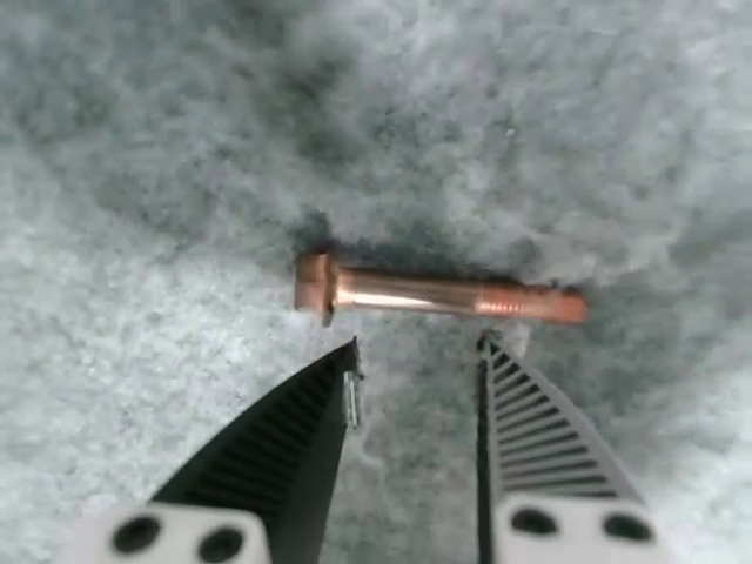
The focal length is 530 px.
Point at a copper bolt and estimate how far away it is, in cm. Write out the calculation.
Position in the image: (441, 295)
Opposite edges: (295, 287), (556, 287)
Apparent size = 556 - 295 = 261 px
Physical size ~ 6.8 cm
Distance from the camera = focal length * physical size / apparent size = 530 * 6.8 / 261 = 13.8 cm
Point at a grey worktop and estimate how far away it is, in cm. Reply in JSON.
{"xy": [142, 176], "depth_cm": 12.5}
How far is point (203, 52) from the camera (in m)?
0.116
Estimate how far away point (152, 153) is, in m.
0.123
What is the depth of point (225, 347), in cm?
14.3
